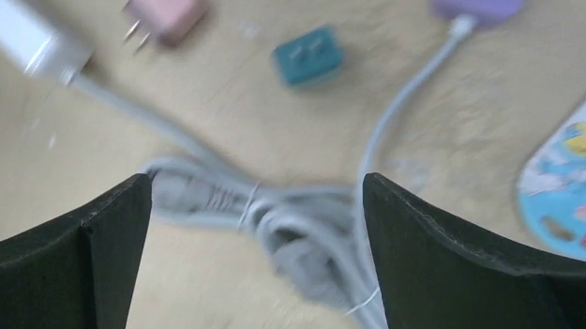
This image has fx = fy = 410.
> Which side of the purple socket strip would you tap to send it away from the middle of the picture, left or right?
left
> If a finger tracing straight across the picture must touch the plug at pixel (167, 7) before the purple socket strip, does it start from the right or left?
left
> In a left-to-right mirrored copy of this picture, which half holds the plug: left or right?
right
